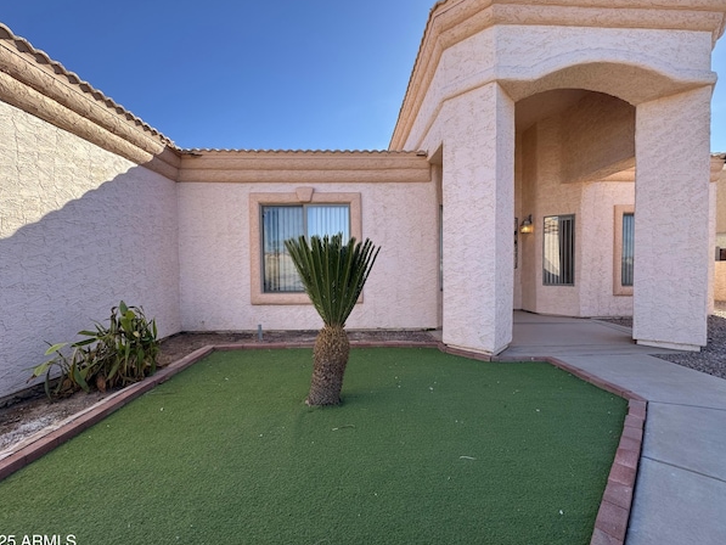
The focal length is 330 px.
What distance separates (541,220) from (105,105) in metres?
10.7

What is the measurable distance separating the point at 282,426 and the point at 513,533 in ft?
7.38

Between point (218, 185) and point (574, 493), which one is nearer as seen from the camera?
point (574, 493)

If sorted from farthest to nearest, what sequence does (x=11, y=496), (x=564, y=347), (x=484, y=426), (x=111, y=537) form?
(x=564, y=347) → (x=484, y=426) → (x=11, y=496) → (x=111, y=537)

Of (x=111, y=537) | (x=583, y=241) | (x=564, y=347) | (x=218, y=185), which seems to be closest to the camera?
(x=111, y=537)

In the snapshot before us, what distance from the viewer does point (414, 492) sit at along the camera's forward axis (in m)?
2.35

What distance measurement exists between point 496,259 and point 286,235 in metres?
4.85

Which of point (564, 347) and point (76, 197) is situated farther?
point (564, 347)

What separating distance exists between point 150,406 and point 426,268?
5.89 m

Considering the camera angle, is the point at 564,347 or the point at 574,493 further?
the point at 564,347

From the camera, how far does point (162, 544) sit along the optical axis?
1.94m

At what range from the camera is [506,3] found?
5246 mm

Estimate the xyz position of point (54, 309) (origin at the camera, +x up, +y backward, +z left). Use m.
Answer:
(-0.51, -4.57, 4.27)

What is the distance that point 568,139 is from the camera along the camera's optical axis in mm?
9164

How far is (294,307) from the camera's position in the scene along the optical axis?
789 cm

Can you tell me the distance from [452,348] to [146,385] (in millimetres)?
4848

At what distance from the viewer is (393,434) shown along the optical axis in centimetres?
319

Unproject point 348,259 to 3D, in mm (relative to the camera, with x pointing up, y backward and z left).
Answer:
(148, -3803, 170)

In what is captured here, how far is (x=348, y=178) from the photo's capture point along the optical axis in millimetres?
7706

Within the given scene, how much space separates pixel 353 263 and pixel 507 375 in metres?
2.97

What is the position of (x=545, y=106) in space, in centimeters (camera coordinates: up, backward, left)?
(450, -885, -494)

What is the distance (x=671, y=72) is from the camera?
546cm

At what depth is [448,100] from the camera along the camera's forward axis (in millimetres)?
5965
